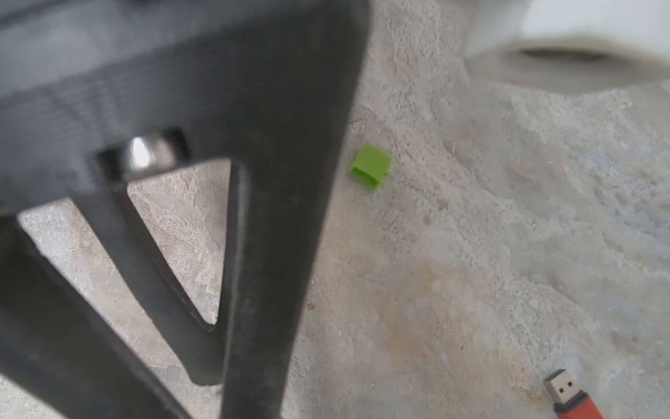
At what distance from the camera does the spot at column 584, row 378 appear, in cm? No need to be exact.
25 centimetres.
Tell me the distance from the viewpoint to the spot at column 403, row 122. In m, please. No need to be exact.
0.27 metres, roughly.
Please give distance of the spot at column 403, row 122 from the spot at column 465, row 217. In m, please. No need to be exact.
0.06 metres
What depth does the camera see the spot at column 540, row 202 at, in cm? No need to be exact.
Its depth is about 28 centimetres.
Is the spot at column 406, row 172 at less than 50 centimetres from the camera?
yes
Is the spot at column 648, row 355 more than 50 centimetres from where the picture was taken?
no
